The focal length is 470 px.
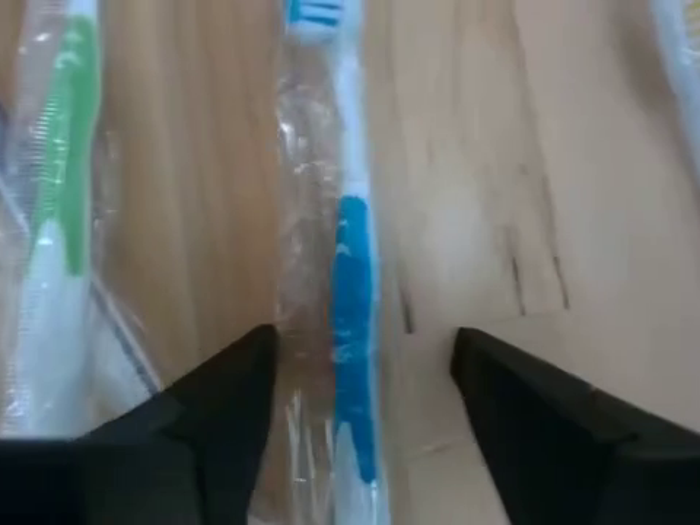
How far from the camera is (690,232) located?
0.09 metres

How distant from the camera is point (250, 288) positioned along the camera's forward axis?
3.61 inches

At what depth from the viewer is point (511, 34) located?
0.294ft

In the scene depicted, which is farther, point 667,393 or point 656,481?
point 667,393

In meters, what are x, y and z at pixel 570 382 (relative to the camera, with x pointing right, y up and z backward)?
(0.036, -0.020, -0.079)

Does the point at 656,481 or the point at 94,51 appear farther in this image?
the point at 94,51

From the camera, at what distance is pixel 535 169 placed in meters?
0.09

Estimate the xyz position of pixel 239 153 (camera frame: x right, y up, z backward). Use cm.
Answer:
(-2.1, 2.1, -9.0)

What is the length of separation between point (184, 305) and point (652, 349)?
0.291 ft

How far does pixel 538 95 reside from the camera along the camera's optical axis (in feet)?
0.29

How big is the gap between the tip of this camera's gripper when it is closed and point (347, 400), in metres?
0.02

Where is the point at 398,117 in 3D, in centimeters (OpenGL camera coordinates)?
(0.9, 2.7, -9.0)

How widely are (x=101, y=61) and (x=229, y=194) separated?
38mm

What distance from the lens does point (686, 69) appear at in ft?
0.30

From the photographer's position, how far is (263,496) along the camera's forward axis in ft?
0.30

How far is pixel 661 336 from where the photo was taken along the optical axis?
3.52 inches

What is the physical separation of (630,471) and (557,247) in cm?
4.3

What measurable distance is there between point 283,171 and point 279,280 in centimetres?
2.1

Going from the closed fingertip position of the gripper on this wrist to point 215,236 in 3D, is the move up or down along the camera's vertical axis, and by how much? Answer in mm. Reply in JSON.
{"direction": "up", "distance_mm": 24}

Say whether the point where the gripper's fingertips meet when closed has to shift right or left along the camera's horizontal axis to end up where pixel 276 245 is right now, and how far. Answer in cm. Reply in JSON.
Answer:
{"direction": "left", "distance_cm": 1.9}

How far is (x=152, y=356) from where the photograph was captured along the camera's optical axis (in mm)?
91

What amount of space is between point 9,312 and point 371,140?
0.260 feet

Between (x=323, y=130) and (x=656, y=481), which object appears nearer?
(x=656, y=481)

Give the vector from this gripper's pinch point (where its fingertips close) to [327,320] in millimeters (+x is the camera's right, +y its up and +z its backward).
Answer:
(-9, 8, 18)
